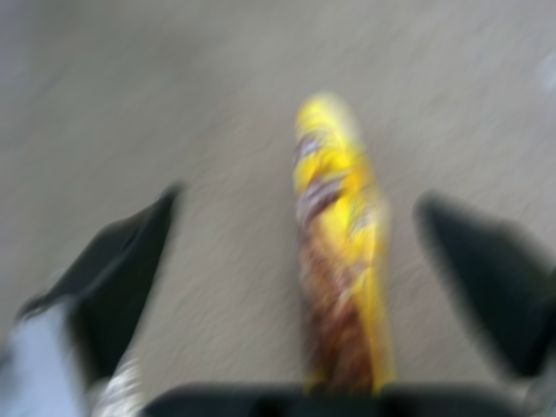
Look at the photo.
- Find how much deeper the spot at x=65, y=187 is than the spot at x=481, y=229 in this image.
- 15 centimetres
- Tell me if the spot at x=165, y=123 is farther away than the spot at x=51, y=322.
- yes
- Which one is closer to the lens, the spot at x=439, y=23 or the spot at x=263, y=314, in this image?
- the spot at x=263, y=314
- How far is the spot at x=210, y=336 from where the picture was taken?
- 20 centimetres
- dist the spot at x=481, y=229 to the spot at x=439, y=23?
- 24 centimetres
